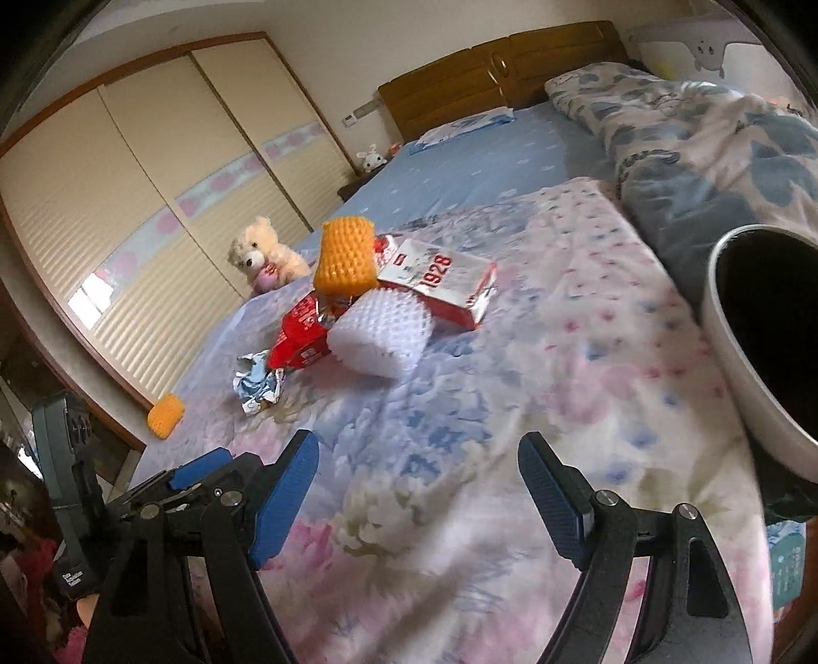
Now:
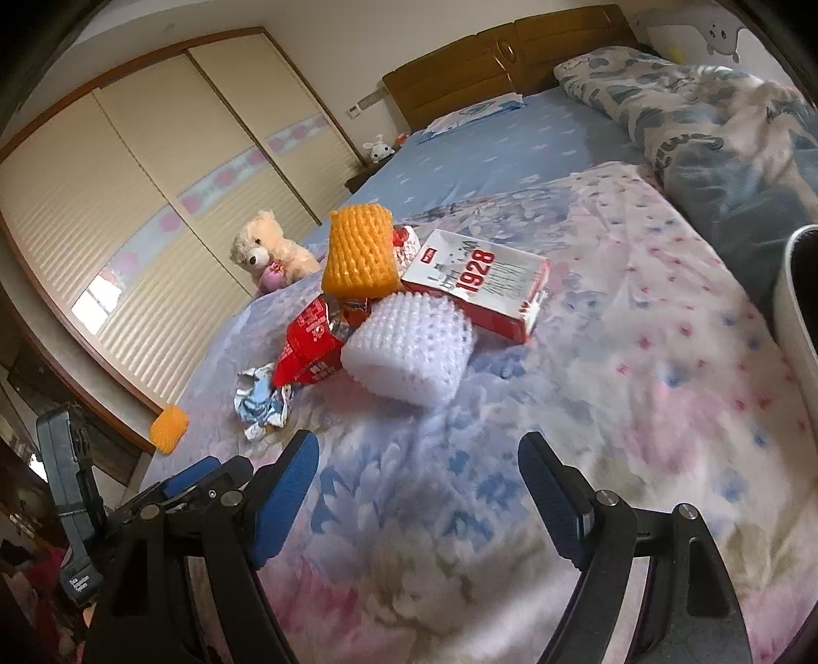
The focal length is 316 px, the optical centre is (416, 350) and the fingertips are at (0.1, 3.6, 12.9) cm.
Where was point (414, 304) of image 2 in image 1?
[385, 296]
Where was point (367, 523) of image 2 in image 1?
[342, 472]
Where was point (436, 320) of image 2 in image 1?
[401, 309]
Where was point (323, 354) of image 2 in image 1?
[312, 340]
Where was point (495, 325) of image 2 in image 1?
[449, 314]
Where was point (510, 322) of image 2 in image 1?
[460, 311]
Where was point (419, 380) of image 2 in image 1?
[387, 356]
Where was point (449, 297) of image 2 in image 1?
[413, 292]
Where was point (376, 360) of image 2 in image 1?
[354, 339]
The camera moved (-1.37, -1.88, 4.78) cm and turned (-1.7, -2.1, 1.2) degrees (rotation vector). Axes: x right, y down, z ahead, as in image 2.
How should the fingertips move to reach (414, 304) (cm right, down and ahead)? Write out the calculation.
Match in image 1: (385, 296)
Lens distortion: small
Without the rotation = (385, 296) rotated by (1.7, 2.1, -1.2) degrees = (395, 287)
Disparity in x = 395 - 414 = -19 px
Pixels from centre = 395 - 416 = -21 px
Depth = (focal length · move right - pixels from centre · move ahead) / disparity = (316 · (-1.37) - (-21) · 4.78) / (-19) = (-432.92 - (-100.38)) / (-19) = -332.54 / (-19) = 17.5 cm
Right of the camera = (x - centre x) · depth / focal length = (414 - 416) · 17.5 / 316 = -0.1 cm
Down from the camera = (y - centre y) · depth / focal length = (304 - 350) · 17.5 / 316 = -2.5 cm
From the fingertips = (right, down, depth) - fingertips = (-0.1, -2.5, 17.5) - (0.1, 3.6, 12.9) = (-0.2, -6.1, 4.6) cm
Would closing now pinch that exact spot? no
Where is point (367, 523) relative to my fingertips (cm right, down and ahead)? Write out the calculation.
Match in image 1: (342, 472)
Lens distortion: too large to triangulate
Estimated depth ≈ 15.3 cm
Right of the camera ≈ -2.7 cm
Down from the camera ≈ 9.5 cm
From the fingertips = (right, down, depth) - fingertips = (-2.7, 9.5, 15.3) - (0.1, 3.6, 12.9) = (-2.8, 5.9, 2.4) cm
Would closing now pinch that exact spot? no
